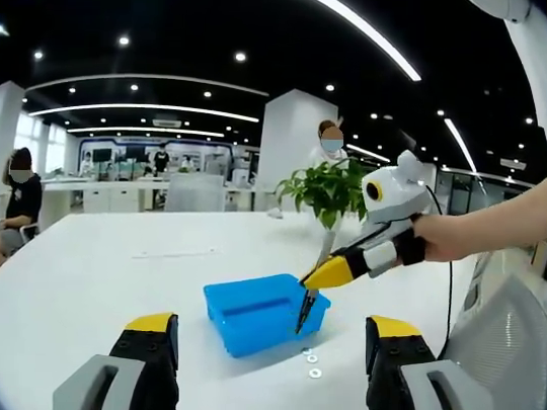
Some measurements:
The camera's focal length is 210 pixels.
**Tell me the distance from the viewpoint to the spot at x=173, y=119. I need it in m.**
4.488 m or so.

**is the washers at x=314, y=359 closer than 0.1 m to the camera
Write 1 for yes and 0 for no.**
0

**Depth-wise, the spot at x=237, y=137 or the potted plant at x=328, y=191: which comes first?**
The potted plant at x=328, y=191 is closest.

